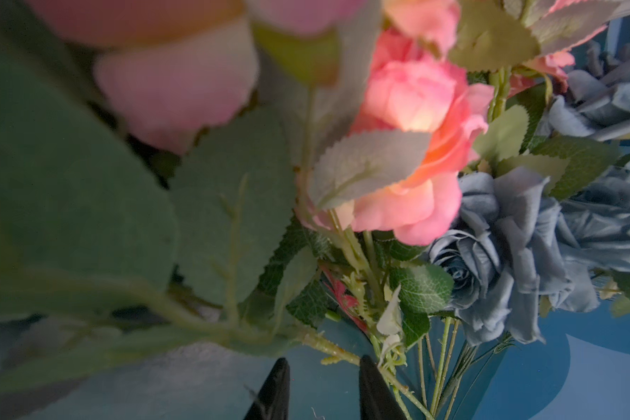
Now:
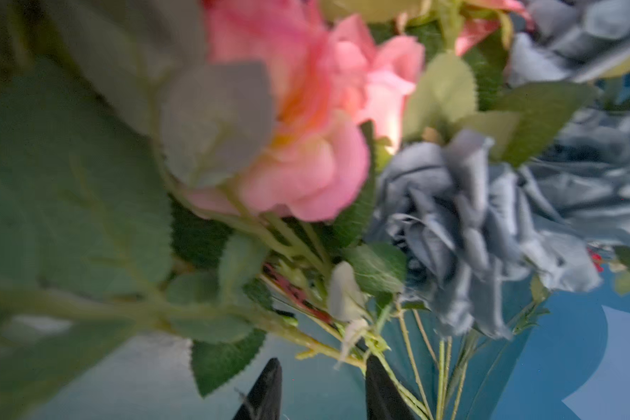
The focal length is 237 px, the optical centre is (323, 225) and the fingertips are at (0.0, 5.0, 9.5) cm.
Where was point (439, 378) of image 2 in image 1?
[435, 386]
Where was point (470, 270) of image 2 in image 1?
[513, 282]
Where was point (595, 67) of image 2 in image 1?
[615, 131]
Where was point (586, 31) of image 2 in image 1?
[613, 103]
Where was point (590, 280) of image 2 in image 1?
[590, 302]
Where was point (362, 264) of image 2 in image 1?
[417, 283]
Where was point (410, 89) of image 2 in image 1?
[486, 129]
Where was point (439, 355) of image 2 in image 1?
[439, 366]
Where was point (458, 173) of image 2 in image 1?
[506, 201]
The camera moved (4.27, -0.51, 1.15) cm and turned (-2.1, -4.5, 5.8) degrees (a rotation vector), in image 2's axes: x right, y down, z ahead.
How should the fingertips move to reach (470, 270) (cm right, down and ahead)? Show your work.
Same point in image 1: (513, 282)
Lens distortion: small
Without the rotation = (513, 282) rotated by (2.1, 4.5, -5.8) degrees = (549, 255)
Shift in x = 549 - 470 = 79 px
Pixels from centre = 549 - 323 = 226 px
Depth = (focal length * move right - pixels from centre * move ahead) / shift = (237 * 4.27 - 226 * 1.15) / 79 = (1011.99 - 259.9) / 79 = 752.09 / 79 = 9.5 cm
Right of the camera = (x - centre x) * depth / focal length = (470 - 323) * 9.5 / 237 = 5.9 cm
Down from the camera = (y - centre y) * depth / focal length = (270 - 225) * 9.5 / 237 = 1.8 cm
Offset = (right, down, depth) - fingertips = (5.9, 1.8, 9.5) - (0.0, 5.0, 9.5) = (5.9, -3.2, 0.0) cm
Between the fingers? no
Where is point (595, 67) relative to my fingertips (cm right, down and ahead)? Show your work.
Same point in image 1: (615, 131)
Lens distortion: small
Without the rotation = (615, 131) rotated by (2.1, 4.5, -5.8) degrees = (660, 76)
Shift in x = 660 - 595 = 65 px
Pixels from centre = 660 - 323 = 337 px
Depth = (focal length * move right - pixels from centre * move ahead) / shift = (237 * 4.27 - 337 * 1.15) / 65 = (1011.99 - 387.55) / 65 = 624.44 / 65 = 9.6 cm
Right of the camera ~ 11.0 cm
Down from the camera ~ -6.0 cm
Offset = (right, down, depth) - fingertips = (11.0, -6.0, 9.6) - (0.0, 5.0, 9.5) = (11.0, -11.0, 0.1) cm
Between the fingers? no
